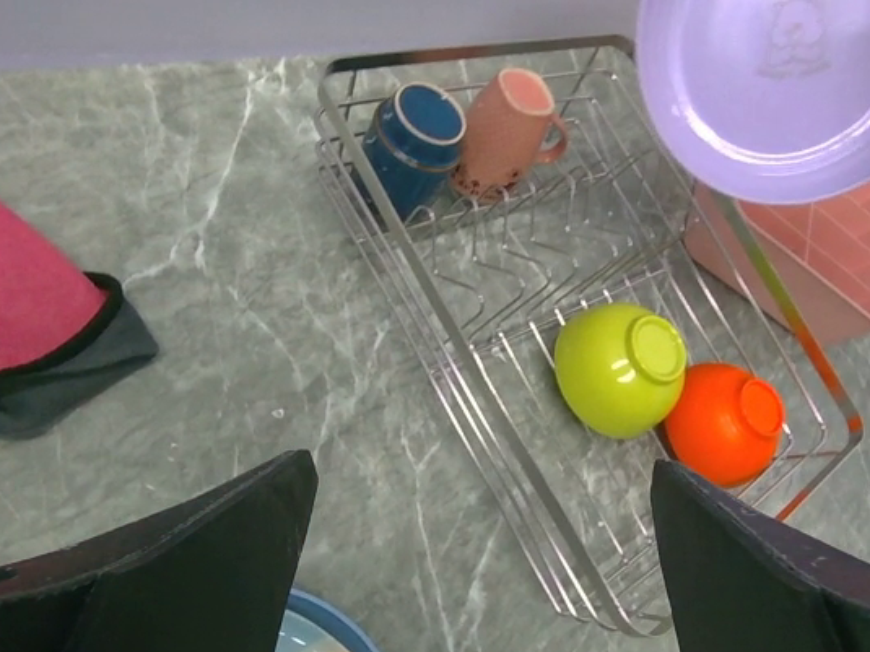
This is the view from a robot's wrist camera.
**Does dragging the lavender plate near column 786, row 101 rightward take it away from the middle of the image?**
Yes

**If the yellow-green bowl near column 618, row 356 is the target, which direction of camera turn would correct the aim, left or right?**
Right

